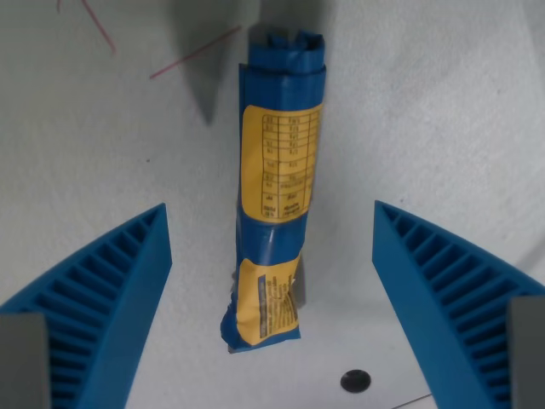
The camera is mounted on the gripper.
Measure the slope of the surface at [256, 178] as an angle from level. ~35°.
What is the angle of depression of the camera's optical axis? ~64°.
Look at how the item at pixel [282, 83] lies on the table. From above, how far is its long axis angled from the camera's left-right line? ~87°.
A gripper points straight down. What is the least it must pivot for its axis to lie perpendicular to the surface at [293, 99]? ~9°.
